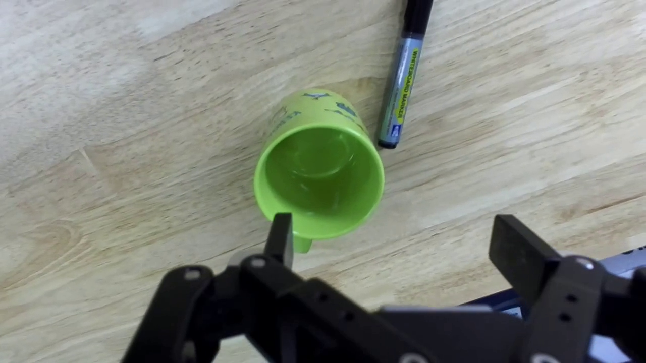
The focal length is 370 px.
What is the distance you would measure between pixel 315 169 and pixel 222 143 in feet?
0.279

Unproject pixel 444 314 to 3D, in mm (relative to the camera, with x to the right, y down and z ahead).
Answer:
(31, 34, 95)

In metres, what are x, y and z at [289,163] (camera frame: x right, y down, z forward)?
(-0.030, -0.017, 0.323)

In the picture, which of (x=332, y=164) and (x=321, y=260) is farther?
(x=321, y=260)

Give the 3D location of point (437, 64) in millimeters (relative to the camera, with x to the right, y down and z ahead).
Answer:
(92, -98, 303)

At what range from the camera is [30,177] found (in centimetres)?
32.9

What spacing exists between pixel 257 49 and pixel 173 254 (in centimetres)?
22.2

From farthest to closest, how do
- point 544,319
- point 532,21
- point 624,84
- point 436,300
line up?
1. point 436,300
2. point 624,84
3. point 532,21
4. point 544,319

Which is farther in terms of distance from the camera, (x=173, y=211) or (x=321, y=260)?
(x=321, y=260)

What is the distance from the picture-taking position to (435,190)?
1.176 ft

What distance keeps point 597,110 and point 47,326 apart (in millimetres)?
602

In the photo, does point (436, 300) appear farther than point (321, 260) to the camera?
Yes

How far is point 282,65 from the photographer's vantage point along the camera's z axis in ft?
0.975

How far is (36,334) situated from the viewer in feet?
1.370

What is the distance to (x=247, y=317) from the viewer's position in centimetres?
11.5

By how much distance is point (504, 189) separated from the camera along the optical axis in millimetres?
363

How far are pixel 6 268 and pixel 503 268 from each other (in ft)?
1.493

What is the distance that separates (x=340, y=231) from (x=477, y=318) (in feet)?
0.548

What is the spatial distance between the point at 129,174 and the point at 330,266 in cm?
21.6

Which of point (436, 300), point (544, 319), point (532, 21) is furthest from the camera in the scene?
point (436, 300)

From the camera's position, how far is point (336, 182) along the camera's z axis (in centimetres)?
32.3

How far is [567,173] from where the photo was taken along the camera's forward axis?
359 millimetres

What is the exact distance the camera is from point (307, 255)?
0.387 metres
